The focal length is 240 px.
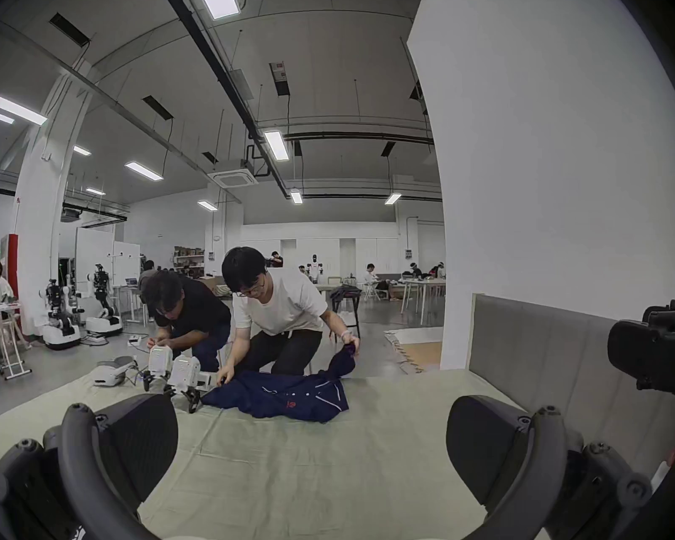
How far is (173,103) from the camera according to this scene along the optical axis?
4.089 metres

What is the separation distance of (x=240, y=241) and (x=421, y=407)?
8.762 meters

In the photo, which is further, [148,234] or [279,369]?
[148,234]

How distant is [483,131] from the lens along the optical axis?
3.123 ft

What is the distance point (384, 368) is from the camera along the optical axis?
226.0 centimetres

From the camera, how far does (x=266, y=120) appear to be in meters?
5.243

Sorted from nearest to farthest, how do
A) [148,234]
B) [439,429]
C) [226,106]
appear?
[439,429] → [226,106] → [148,234]

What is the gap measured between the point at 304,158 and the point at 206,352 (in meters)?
8.457

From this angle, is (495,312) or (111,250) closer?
(495,312)

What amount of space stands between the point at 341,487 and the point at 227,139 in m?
8.288

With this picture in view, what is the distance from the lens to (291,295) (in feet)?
3.872

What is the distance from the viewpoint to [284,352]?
46.80 inches

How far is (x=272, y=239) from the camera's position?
27.838 ft

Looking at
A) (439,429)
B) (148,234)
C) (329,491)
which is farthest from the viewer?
(148,234)

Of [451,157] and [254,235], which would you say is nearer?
[451,157]

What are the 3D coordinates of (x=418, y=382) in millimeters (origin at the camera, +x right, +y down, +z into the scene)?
(370, 488, 953)

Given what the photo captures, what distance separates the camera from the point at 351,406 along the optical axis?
30.47 inches

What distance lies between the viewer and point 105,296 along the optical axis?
2.580 meters

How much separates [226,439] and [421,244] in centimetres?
955.1

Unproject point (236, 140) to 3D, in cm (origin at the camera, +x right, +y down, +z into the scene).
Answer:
(-310.2, -419.1, 648.5)

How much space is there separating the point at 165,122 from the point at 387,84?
5886mm

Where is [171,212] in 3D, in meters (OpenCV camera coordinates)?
(-6.756, -2.513, 8.116)

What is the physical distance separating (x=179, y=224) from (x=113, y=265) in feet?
17.116
